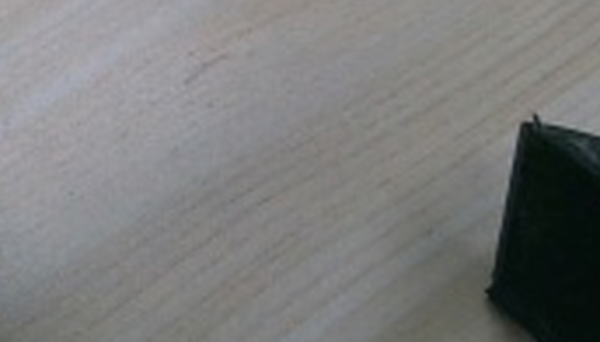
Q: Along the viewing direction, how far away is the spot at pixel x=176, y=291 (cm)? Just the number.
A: 10.3
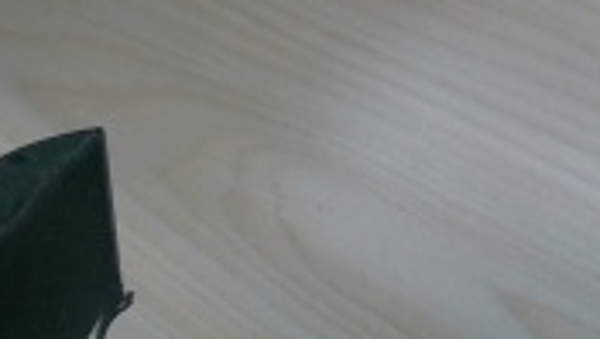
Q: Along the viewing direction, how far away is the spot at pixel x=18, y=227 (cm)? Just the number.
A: 7.2
